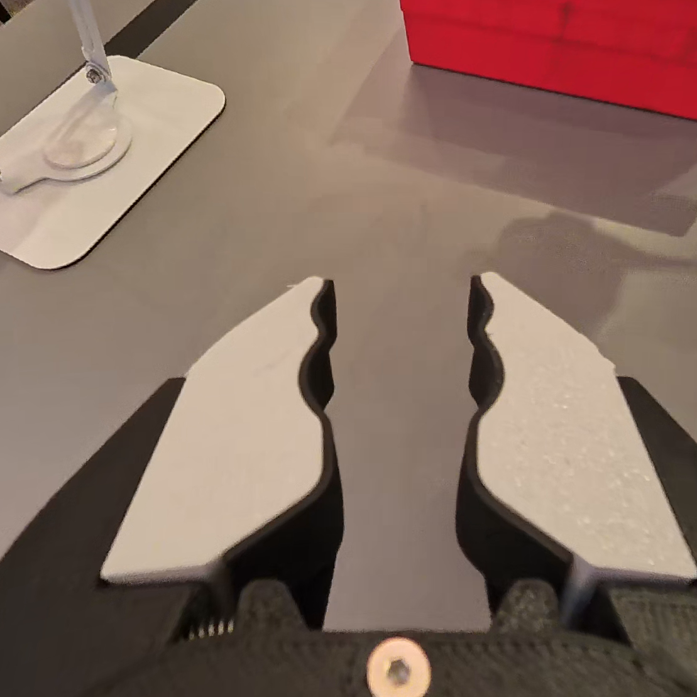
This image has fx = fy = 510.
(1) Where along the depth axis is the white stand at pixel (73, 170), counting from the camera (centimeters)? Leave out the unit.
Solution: 44.7
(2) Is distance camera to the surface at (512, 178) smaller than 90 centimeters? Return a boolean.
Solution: true
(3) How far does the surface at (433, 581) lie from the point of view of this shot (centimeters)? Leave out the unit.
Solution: 27.4
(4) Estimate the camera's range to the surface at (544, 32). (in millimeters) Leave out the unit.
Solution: 368
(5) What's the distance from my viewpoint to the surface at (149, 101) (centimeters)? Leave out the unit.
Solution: 48.2
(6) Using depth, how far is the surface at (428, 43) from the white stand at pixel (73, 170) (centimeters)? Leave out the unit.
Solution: 32.4
